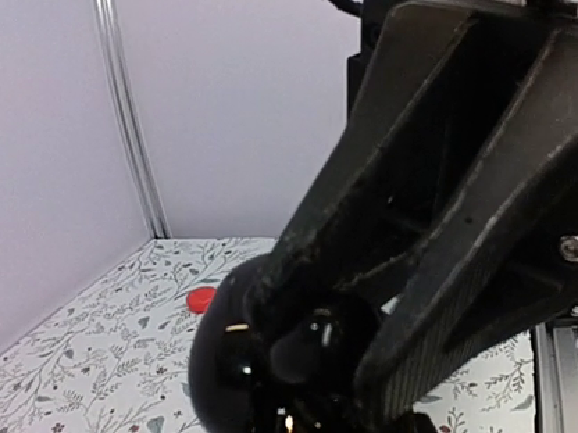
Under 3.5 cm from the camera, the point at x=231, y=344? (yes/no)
No.

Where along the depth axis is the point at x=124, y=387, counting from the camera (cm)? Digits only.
51.1

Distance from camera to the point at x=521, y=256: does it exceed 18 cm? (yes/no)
No.

